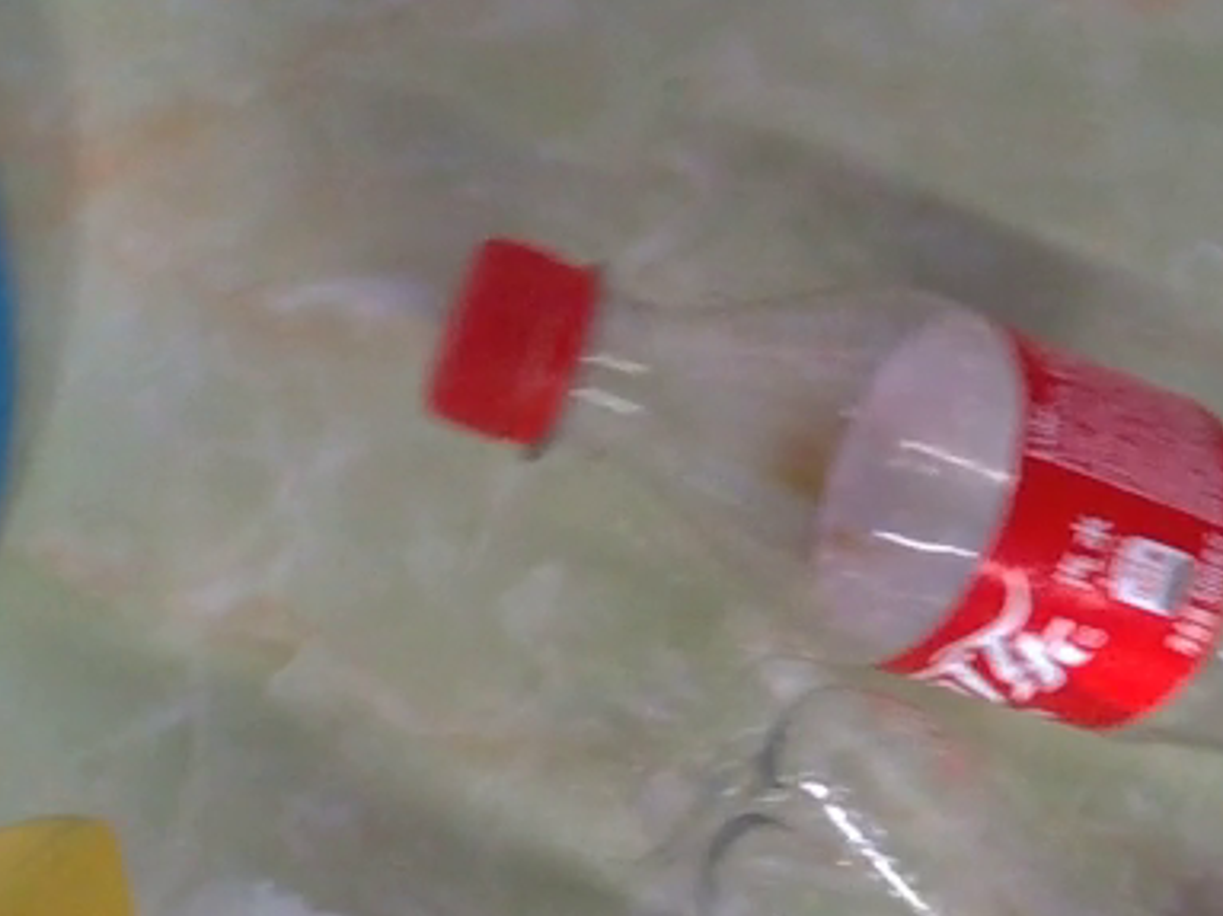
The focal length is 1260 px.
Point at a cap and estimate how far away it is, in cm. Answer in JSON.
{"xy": [515, 330], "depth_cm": 18.1}
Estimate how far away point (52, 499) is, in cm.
20.3
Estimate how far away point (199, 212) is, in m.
0.209
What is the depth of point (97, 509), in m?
0.206
